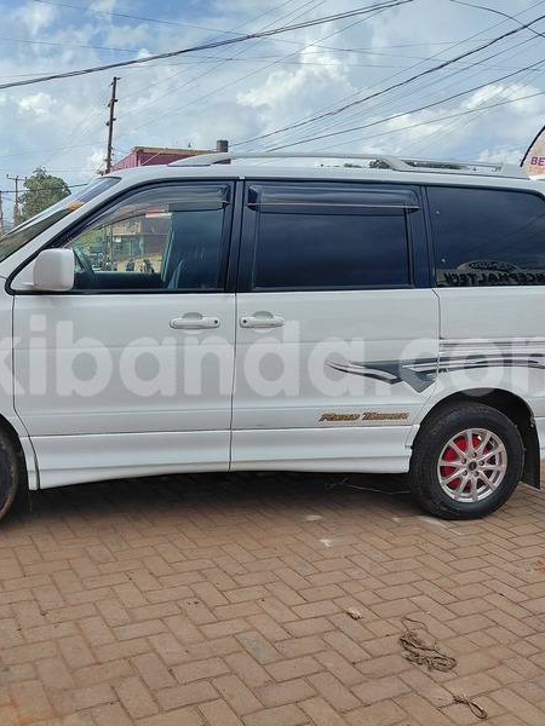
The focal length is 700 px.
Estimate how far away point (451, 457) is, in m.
3.80
